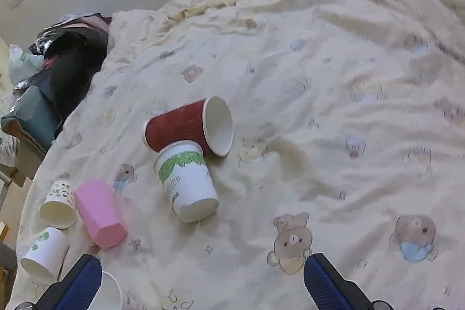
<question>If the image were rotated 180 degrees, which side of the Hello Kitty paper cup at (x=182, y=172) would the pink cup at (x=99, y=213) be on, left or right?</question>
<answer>right</answer>
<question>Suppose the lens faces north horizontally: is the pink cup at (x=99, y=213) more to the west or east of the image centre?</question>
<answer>west</answer>
